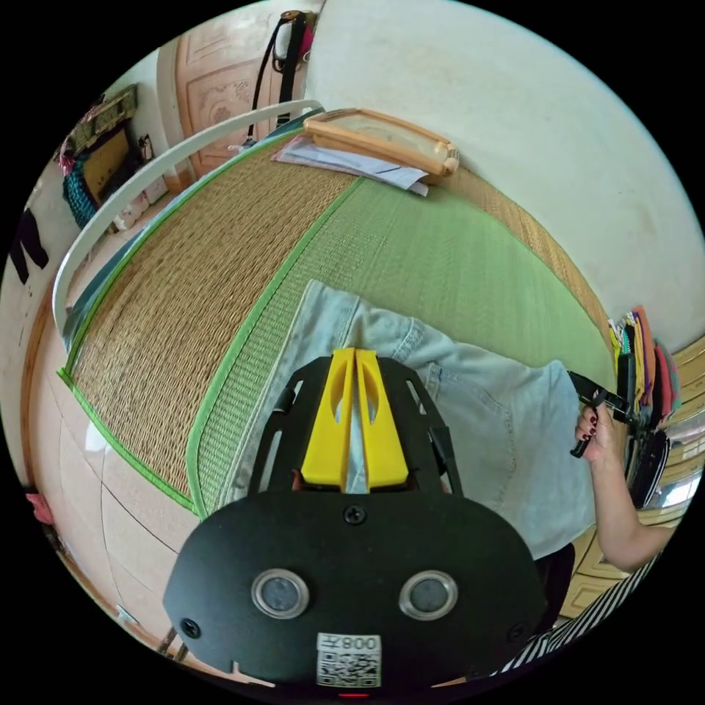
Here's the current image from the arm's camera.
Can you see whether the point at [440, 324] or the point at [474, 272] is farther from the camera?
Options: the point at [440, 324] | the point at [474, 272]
the point at [474, 272]
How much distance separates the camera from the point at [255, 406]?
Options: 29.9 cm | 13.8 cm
13.8 cm
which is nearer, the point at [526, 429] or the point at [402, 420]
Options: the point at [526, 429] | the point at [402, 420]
the point at [402, 420]
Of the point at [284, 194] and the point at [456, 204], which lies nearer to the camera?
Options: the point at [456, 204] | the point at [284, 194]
the point at [284, 194]
